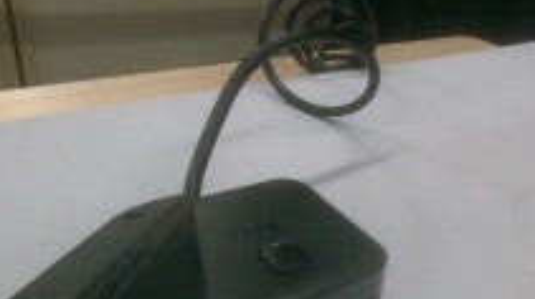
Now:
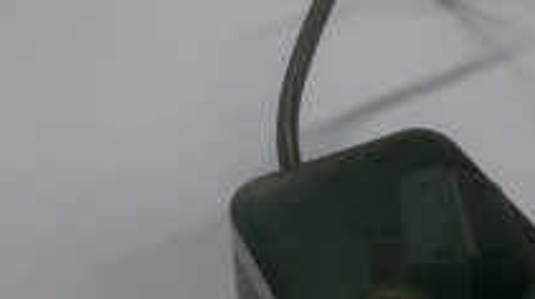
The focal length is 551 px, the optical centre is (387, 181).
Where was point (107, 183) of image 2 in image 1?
[38, 257]
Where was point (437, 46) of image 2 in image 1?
[325, 154]
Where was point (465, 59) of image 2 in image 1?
[348, 162]
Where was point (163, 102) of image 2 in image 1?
[91, 199]
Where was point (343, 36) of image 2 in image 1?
[247, 149]
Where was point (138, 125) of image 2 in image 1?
[68, 216]
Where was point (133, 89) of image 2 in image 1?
[65, 191]
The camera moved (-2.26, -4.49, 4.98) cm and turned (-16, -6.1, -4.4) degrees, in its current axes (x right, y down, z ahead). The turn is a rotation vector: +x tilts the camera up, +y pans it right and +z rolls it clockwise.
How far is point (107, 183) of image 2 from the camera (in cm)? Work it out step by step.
Match in image 1: (38, 257)
Lens distortion: small
With the camera's turn undone = (38, 257) rotated by (16, 6.1, 4.4) degrees = (115, 79)
Disparity in y = 79 - 183 = -104 px
Pixels from centre = 79 - 181 = -102 px
Depth = (focal length × move down - pixels from centre × move ahead) / disparity = (551 × (-4.49) - (-102) × 4.98) / (-104) = (-2473.99 - (-507.96)) / (-104) = -1966.03 / (-104) = 18.9 cm
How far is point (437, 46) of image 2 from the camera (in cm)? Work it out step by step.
Match in image 1: (325, 154)
Lens distortion: small
With the camera's turn undone = (325, 154) rotated by (16, 6.1, 4.4) degrees = (391, -9)
Disparity in y = -9 - 46 = -55 px
Pixels from centre = -9 - 181 = -190 px
Depth = (focal length × move down - pixels from centre × move ahead) / disparity = (551 × (-4.49) - (-190) × 4.98) / (-55) = (-2473.99 - (-946.2)) / (-55) = -1527.79 / (-55) = 27.8 cm
